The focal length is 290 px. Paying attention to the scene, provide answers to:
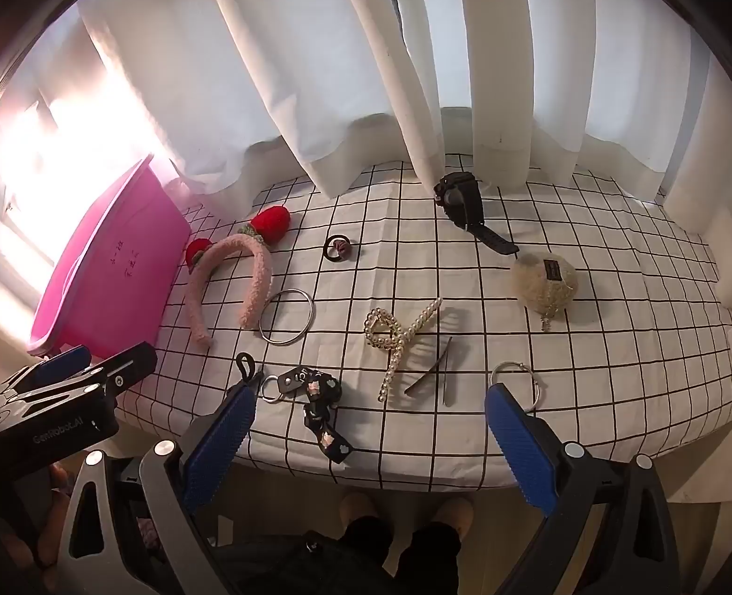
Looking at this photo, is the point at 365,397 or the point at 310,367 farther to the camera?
the point at 310,367

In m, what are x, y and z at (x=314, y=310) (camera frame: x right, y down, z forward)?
(-0.059, 0.014, 0.327)

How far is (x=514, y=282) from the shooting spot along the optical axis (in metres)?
0.263

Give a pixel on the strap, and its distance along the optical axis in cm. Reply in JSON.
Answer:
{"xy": [318, 402], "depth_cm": 24.7}

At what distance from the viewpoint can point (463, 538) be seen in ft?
2.200

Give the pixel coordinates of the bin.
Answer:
(112, 275)

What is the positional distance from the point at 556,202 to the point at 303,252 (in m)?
0.365

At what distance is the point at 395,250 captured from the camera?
1.119ft

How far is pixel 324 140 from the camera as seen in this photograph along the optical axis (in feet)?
1.164

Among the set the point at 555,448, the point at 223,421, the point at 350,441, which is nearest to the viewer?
the point at 555,448

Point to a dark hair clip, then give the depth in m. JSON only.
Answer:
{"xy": [428, 377], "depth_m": 0.261}

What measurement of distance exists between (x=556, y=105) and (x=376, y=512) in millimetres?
1135

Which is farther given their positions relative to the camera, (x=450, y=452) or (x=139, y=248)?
(x=139, y=248)

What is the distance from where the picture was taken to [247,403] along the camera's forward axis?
10.3cm

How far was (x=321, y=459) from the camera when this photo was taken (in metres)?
0.242

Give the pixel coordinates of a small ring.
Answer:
(516,383)

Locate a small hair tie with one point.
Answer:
(339, 247)

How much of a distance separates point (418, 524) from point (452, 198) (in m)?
0.981

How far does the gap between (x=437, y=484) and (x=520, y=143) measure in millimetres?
401

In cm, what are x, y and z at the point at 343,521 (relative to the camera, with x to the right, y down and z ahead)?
(-8.0, 76.0, 76.3)

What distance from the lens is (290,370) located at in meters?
0.287

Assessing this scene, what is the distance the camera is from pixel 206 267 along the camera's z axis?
0.387 m
